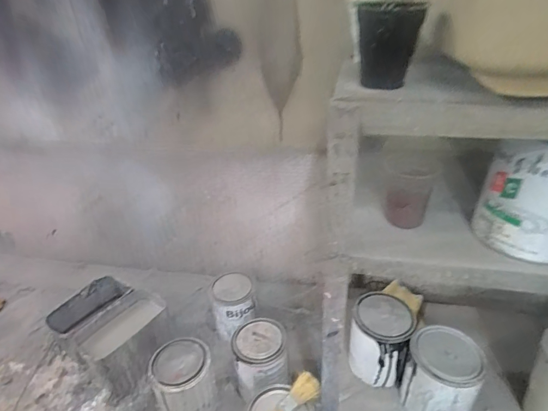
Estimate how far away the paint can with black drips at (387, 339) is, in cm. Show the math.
Endpoints: (382, 292), (382, 387)
True size ≈ 17.4 cm
Size in the image = 387 - 292 = 95 px
Focal length ≈ 350 px
Distance from the camera = focal length × true size / size in the image = 350 × 17.4 / 95 = 64.1 cm
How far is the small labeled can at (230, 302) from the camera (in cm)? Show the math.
Endpoints: (219, 276), (229, 340)
True size ≈ 15.2 cm
Size in the image = √((229 - 219)² + (340 - 276)²) = 65 px
Distance from the camera = focal length × true size / size in the image = 350 × 15.2 / 65 = 81.8 cm
